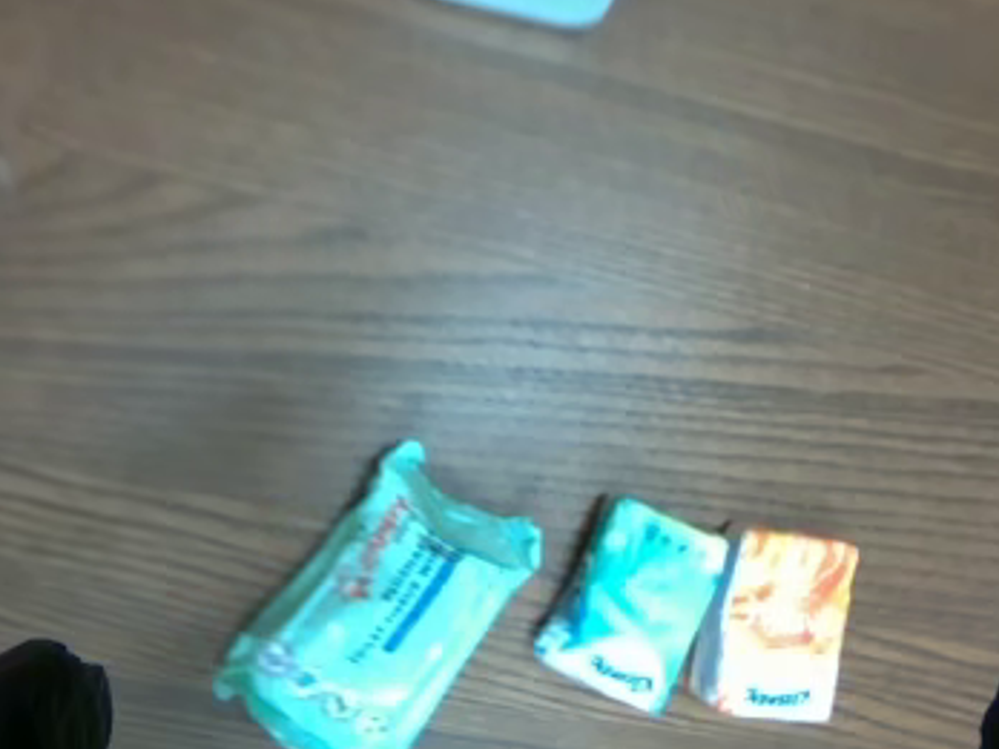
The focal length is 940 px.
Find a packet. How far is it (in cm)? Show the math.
Position in the image: (345, 658)
Edges: (285, 747), (456, 503)
Size in the image = √((456 - 285)² + (747 - 503)²) = 298 px
Real size ≈ 11.1 cm
Distance = focal length × real size / size in the image = 940 × 11.1 / 298 = 35.0 cm
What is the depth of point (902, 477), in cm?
42.3
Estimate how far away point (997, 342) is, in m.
0.44
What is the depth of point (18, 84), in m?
0.36
